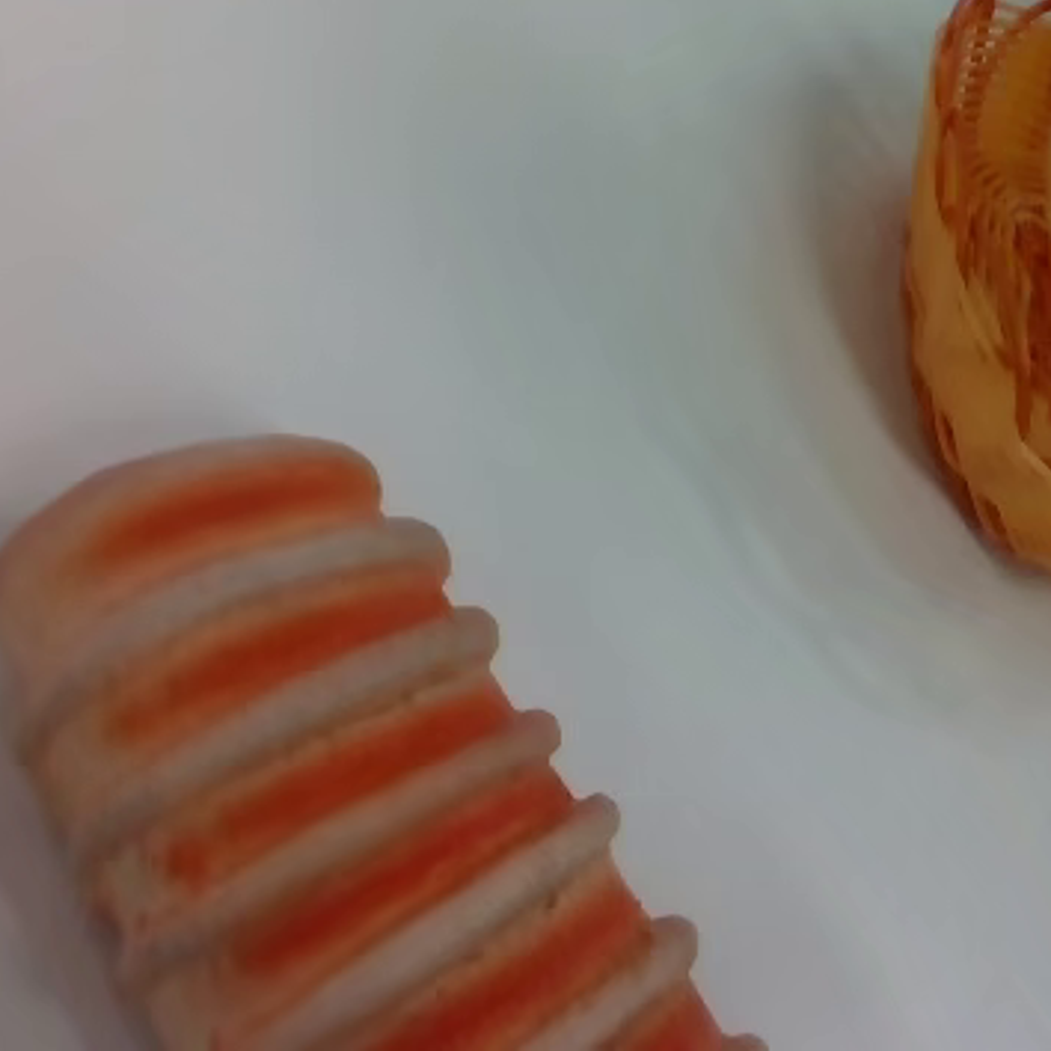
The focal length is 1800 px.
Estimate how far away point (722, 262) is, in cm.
40.9
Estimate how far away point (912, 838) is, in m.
0.35
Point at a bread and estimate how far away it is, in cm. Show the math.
Location: (319, 826)
Opposite edges: (121, 949), (508, 706)
Size in pixels = √((508 - 121)² + (949 - 706)²) = 457 px
Actual size ≈ 6.1 cm
Distance = focal length × actual size / size in pixels = 1800 × 6.1 / 457 = 24.0 cm
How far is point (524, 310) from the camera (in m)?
0.36
